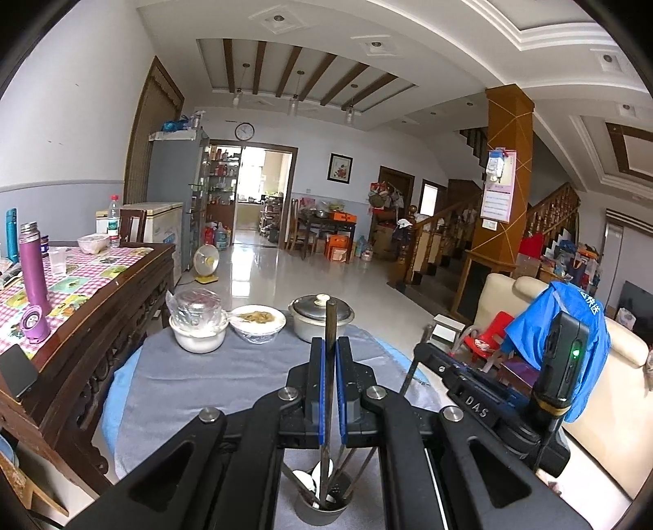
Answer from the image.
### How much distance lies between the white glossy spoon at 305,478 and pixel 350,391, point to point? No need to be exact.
1 foot.

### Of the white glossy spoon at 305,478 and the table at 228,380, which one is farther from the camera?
The table.

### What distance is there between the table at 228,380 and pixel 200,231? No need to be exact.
11 feet.

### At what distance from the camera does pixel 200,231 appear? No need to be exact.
11 feet.

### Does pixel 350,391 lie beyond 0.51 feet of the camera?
Nope.

